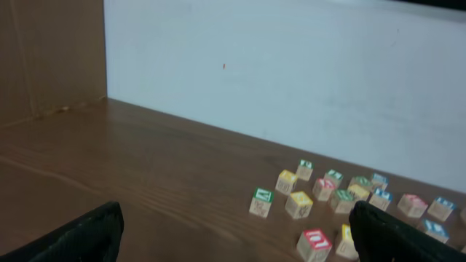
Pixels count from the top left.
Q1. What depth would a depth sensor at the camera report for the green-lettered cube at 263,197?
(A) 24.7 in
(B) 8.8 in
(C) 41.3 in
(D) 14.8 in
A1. (D) 14.8 in

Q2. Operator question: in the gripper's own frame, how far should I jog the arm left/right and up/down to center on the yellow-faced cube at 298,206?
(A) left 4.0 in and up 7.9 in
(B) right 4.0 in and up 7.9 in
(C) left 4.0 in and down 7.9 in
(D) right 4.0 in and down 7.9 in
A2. (D) right 4.0 in and down 7.9 in

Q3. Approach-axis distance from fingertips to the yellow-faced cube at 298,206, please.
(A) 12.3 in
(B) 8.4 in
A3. (B) 8.4 in

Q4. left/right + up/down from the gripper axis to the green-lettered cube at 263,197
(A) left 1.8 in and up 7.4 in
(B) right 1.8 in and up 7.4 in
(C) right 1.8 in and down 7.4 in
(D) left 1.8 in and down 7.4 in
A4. (C) right 1.8 in and down 7.4 in

